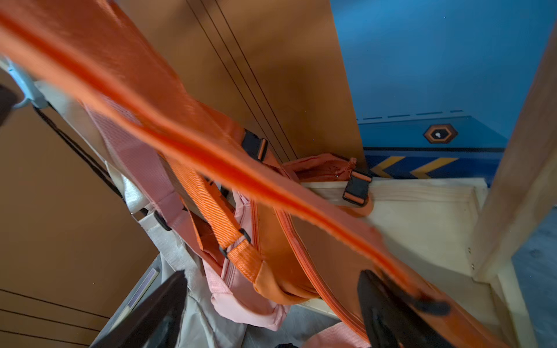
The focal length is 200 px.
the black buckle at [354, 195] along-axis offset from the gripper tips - 269 millimeters
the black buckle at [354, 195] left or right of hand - Right
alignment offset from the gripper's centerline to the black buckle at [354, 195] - Right 163 millimeters / down 129 millimeters
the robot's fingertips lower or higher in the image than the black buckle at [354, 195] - Lower
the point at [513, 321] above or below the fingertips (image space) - Below
